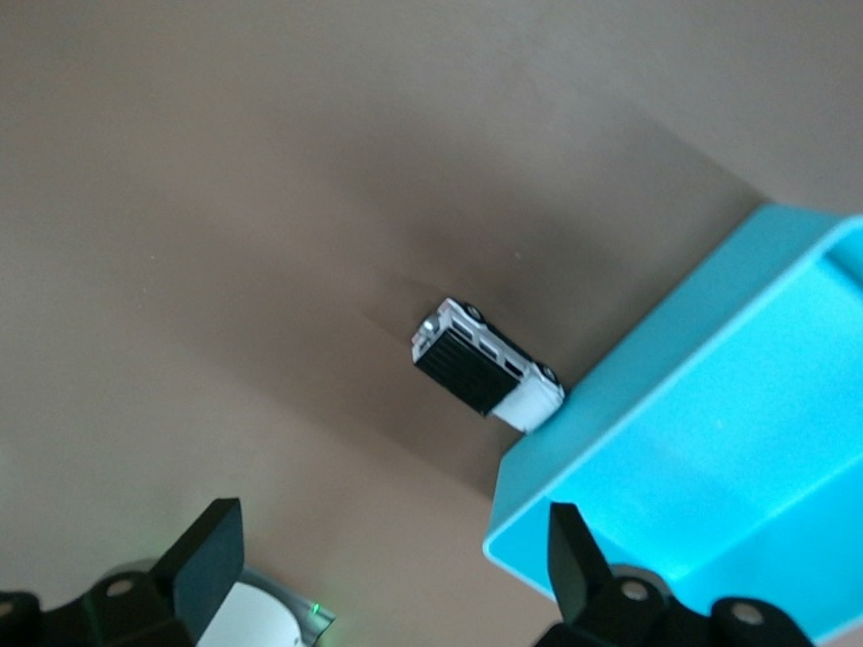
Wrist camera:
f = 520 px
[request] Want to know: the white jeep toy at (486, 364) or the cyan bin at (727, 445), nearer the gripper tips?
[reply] The white jeep toy.
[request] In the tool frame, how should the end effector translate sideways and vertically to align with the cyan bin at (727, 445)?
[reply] Right: 25.9 cm / down: 7.2 cm.
